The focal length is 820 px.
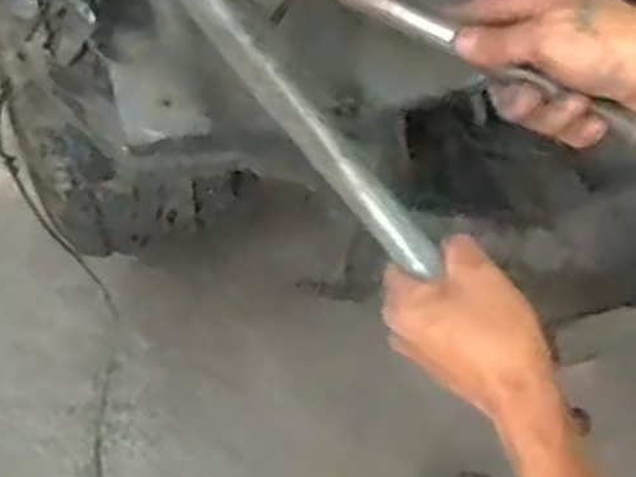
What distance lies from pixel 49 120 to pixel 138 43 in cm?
19.7

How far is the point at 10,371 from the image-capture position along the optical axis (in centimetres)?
126.5

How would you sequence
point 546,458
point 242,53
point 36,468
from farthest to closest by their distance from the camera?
point 36,468 → point 242,53 → point 546,458

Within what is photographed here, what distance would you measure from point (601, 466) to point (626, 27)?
1.07m

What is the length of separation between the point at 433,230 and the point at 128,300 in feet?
2.63

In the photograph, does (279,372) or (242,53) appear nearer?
(242,53)

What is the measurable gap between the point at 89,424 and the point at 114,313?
6.86 inches

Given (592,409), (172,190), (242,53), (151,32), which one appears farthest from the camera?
(592,409)

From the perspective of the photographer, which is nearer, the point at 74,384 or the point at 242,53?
the point at 242,53

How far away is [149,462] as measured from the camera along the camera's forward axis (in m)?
1.25

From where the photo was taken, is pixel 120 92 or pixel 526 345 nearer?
pixel 526 345

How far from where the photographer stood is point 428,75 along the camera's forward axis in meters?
0.62

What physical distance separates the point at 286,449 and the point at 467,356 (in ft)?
2.78

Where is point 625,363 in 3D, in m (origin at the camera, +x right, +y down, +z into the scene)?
(0.510, 0.209, 1.408)

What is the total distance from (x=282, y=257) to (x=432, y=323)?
2.681 feet

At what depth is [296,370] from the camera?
1298 mm

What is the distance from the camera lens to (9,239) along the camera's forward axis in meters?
1.33

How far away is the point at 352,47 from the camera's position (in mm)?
621

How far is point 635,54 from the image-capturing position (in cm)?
42.4

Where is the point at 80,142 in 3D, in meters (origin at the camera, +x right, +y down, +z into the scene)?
(-0.224, -0.090, 0.761)

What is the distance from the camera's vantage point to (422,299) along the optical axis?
1.641ft

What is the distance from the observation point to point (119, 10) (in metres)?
0.58

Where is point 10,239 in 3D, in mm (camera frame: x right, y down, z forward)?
(-508, 2, 1333)
